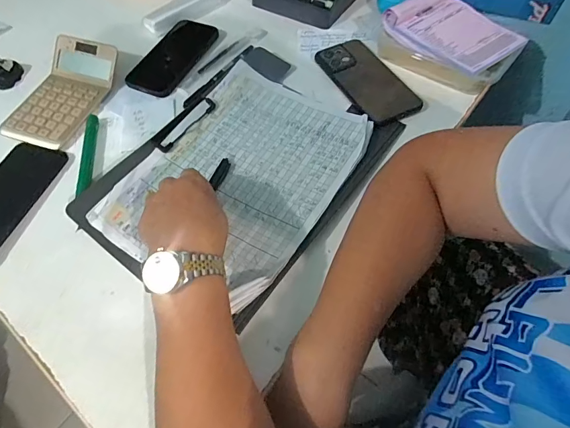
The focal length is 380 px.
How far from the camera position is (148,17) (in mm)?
575

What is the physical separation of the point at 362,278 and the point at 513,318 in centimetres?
11.4

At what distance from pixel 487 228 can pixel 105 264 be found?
372mm

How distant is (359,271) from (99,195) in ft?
0.97

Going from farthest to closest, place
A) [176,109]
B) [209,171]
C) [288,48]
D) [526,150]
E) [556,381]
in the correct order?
1. [288,48]
2. [176,109]
3. [209,171]
4. [526,150]
5. [556,381]

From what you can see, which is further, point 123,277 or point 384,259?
point 123,277

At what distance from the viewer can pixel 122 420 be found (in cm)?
33.3

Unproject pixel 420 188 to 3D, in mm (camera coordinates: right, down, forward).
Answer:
(123, -25, 360)

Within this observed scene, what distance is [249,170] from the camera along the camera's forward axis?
45.2cm

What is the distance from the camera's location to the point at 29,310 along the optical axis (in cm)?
37.9

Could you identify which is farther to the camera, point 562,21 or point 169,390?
point 562,21

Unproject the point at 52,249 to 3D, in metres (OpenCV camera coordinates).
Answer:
(-0.257, 0.038, 0.411)

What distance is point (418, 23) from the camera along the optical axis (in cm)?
51.6

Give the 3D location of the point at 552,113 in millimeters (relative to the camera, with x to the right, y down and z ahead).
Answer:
(414, -159, 620)

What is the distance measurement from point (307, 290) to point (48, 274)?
27.4 cm

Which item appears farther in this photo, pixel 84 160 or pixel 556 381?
pixel 84 160

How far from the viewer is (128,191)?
425mm

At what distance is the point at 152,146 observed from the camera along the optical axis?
0.46 meters

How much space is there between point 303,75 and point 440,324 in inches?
15.48

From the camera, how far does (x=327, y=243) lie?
405mm

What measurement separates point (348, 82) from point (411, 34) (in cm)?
10.2

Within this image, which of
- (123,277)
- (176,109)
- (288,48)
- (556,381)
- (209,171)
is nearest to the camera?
(556,381)

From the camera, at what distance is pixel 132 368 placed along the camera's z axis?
357 millimetres
